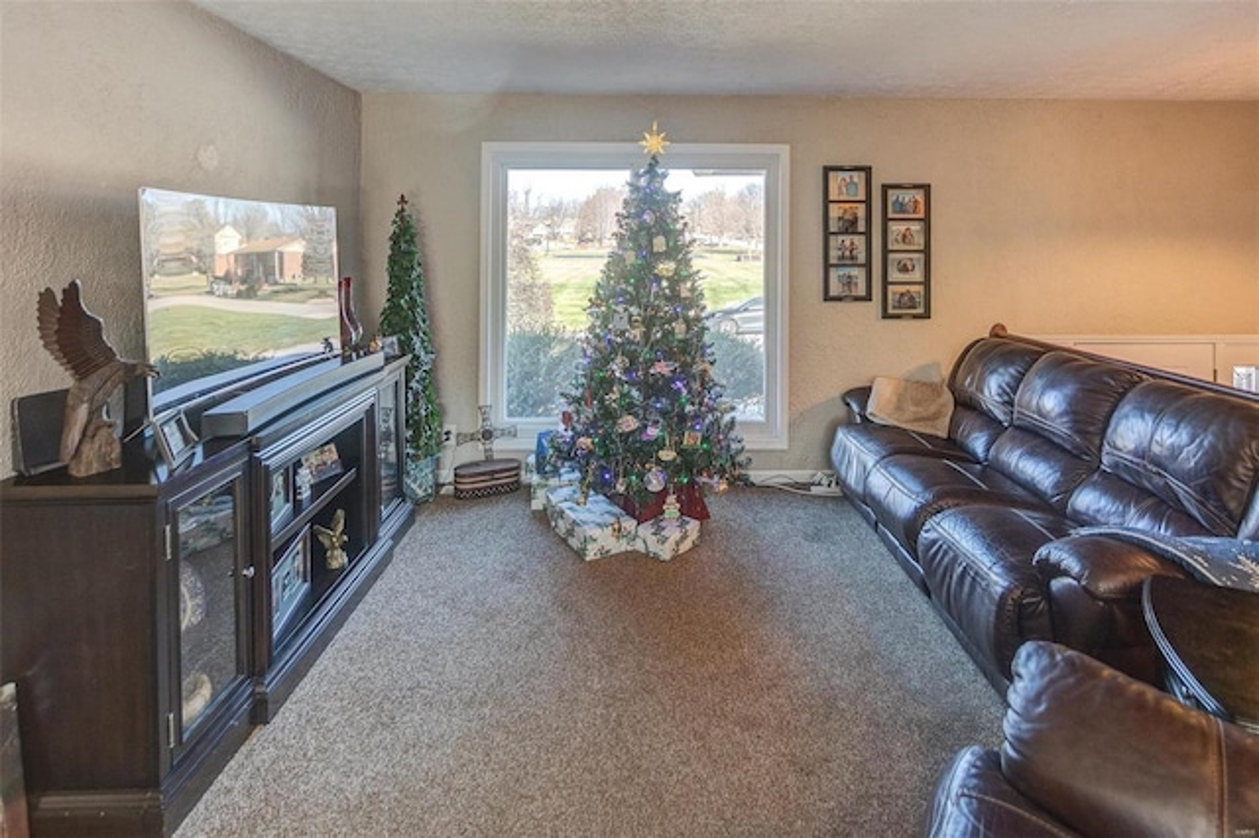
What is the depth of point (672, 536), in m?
3.62
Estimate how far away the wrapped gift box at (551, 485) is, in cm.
423.0
